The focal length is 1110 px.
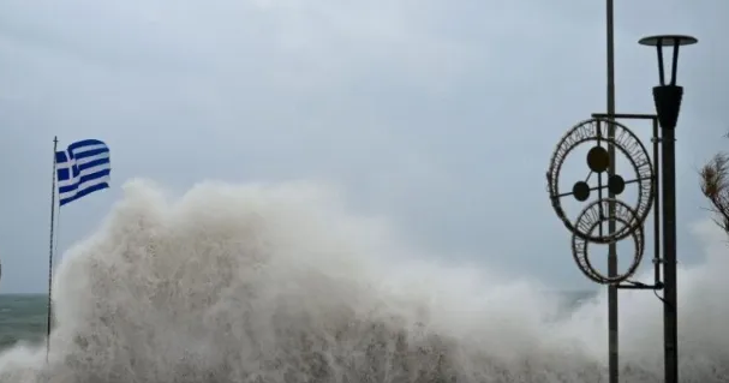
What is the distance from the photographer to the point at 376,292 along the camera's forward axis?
1132 inches

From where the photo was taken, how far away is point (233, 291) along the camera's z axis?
27.9m

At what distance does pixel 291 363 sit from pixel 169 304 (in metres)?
3.43

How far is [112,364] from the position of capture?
2603 centimetres

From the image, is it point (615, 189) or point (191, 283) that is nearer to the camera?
point (615, 189)

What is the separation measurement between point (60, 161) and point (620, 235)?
16837mm

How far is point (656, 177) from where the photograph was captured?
1047 cm

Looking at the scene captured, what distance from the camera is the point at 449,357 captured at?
90.6 ft

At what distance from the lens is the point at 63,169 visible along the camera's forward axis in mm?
24546

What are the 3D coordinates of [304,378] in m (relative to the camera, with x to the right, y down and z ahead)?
(-1.45, 4.54, 26.77)

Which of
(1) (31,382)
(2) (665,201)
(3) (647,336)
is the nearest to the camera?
(2) (665,201)

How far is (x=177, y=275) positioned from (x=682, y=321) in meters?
14.8

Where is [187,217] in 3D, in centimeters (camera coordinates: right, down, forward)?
(-464, 69, 2901)

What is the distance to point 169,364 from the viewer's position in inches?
1038

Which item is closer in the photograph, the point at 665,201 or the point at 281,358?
the point at 665,201

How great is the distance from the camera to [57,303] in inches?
1095

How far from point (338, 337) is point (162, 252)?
5.03 meters

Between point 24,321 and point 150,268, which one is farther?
point 24,321

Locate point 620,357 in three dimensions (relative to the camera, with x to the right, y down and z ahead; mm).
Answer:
(6934, 4509, 30535)

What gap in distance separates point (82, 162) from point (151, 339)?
4.93 metres

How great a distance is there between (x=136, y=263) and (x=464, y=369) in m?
8.67

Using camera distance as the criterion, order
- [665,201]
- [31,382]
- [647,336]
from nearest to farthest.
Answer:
1. [665,201]
2. [31,382]
3. [647,336]

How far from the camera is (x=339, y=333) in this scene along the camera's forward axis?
2782 cm
